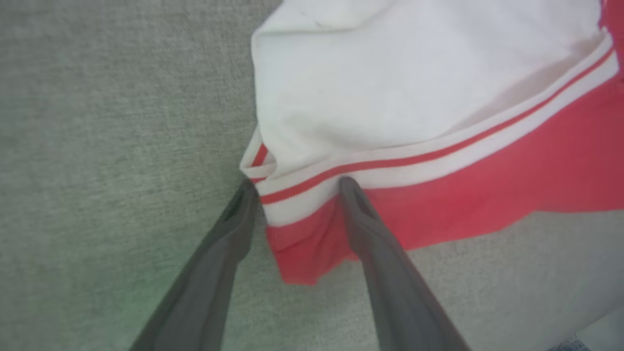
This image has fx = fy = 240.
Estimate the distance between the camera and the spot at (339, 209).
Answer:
The spot at (339, 209) sits about 10.2 cm away.
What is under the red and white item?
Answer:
A grey, textured surface
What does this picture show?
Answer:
Two grey gripper fingers are at the striped edge of a red and white piece of cloth lying on a grey textured surface.
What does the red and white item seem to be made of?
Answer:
Soft fabric
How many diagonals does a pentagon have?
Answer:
Five
